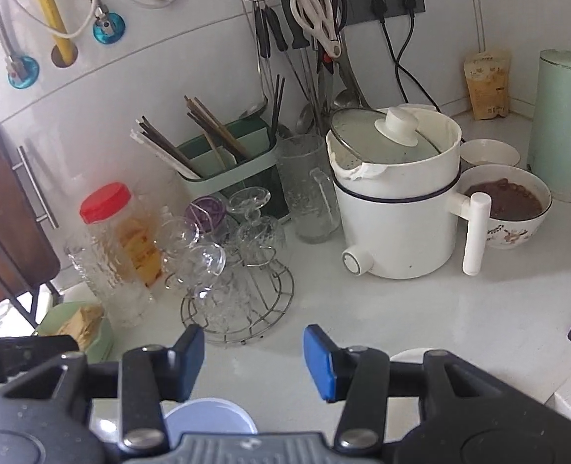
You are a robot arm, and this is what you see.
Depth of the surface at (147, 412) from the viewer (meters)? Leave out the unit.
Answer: 0.061
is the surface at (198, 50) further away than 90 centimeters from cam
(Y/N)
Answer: N.
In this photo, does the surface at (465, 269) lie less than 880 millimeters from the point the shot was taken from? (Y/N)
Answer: Y.
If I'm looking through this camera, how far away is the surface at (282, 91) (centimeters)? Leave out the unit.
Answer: 54.5
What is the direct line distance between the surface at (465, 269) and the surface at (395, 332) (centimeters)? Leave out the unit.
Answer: 12.4
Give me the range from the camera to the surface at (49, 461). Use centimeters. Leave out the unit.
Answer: 4.0
